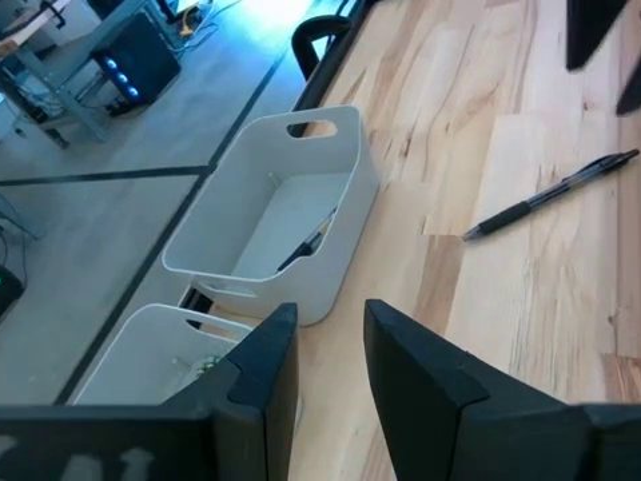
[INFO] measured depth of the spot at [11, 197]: 3260 mm
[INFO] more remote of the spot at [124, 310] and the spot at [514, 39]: the spot at [124, 310]
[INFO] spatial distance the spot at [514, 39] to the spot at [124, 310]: 1786 mm
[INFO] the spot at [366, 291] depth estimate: 366 mm
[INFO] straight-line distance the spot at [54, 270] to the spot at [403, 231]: 2469 mm
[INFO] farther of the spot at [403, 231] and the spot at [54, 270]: the spot at [54, 270]
